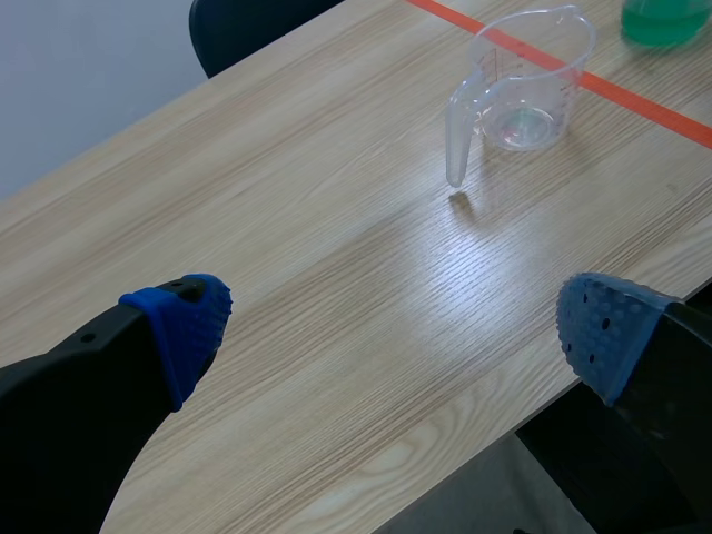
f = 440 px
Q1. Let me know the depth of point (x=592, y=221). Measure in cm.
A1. 34.0 cm

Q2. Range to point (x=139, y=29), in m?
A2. 0.861 m

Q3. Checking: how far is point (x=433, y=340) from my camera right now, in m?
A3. 0.321 m

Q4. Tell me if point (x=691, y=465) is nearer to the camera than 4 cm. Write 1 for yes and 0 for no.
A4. 0

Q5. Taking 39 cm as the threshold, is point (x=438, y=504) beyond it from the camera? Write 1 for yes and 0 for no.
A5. 1

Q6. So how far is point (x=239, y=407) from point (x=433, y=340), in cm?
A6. 15.4 cm

